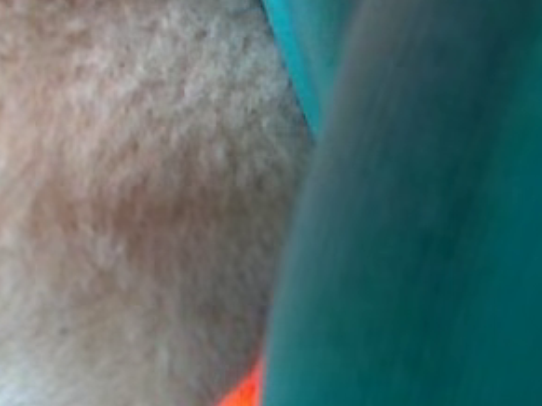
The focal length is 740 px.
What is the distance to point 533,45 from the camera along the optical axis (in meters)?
0.04

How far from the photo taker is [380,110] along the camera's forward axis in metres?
0.05

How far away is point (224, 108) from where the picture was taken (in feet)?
0.21

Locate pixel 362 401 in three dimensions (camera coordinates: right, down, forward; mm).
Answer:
(6, 13, 48)

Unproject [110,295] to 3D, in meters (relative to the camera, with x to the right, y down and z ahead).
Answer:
(-0.013, 0.008, 0.063)

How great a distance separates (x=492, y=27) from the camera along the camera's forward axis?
38mm

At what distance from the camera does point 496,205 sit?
3.8 centimetres

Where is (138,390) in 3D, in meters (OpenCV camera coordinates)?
(-0.011, 0.016, 0.065)

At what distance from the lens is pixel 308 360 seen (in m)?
0.05

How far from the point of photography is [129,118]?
6.4 cm

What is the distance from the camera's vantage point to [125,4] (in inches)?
2.61

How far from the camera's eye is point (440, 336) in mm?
44
